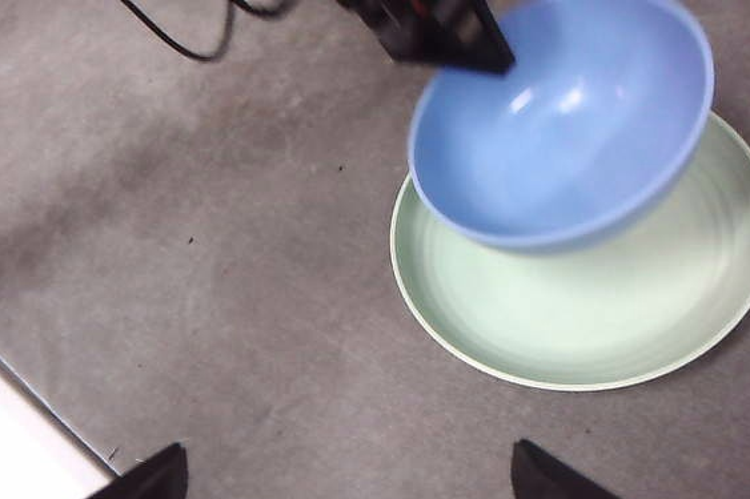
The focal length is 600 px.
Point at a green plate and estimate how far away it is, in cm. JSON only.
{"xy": [612, 313], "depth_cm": 33.0}
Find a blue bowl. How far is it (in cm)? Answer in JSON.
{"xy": [544, 156], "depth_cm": 32.5}
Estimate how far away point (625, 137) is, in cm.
30.5
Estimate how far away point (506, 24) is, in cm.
31.5
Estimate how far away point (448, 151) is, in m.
0.329
